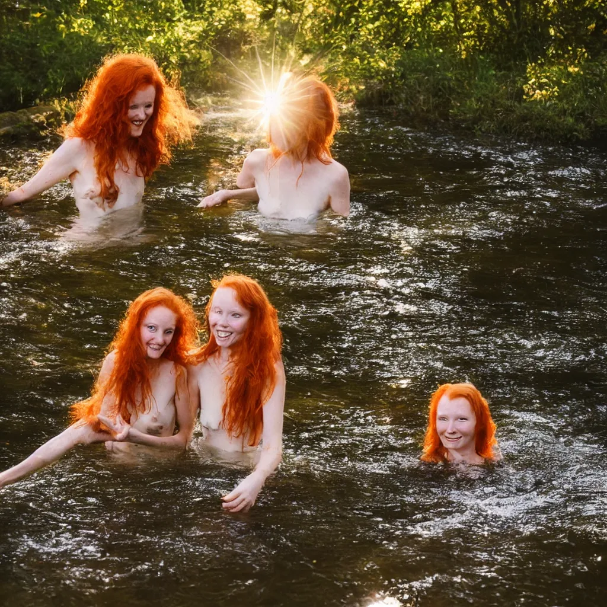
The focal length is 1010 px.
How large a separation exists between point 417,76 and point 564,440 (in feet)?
30.1

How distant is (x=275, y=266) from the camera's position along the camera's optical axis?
760 cm

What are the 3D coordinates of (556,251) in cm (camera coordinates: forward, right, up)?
(823, 207, 42)

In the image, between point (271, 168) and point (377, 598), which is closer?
point (377, 598)

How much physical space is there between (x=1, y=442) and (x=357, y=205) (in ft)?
15.5

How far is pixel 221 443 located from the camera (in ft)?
16.8

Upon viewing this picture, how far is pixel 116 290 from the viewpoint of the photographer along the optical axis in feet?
23.3

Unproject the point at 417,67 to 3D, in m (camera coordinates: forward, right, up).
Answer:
(14.16, 1.60, 3.32)

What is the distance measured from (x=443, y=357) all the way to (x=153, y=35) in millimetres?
10031

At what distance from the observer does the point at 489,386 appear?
19.9 feet

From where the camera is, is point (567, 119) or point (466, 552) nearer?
point (466, 552)

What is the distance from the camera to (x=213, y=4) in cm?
1759

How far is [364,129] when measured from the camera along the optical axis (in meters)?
12.3

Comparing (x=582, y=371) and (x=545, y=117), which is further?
(x=545, y=117)

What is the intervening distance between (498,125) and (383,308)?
239 inches

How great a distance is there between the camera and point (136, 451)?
5094 millimetres

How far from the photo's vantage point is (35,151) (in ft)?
34.5

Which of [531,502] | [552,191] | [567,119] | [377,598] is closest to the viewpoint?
[377,598]

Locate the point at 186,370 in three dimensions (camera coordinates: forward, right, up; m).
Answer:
(5.13, -0.60, -0.34)

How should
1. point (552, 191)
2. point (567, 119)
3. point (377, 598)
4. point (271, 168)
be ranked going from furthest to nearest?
point (567, 119), point (552, 191), point (271, 168), point (377, 598)

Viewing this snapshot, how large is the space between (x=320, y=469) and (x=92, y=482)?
1149 millimetres

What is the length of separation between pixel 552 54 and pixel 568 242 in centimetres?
710

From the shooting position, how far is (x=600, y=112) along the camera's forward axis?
40.7 feet
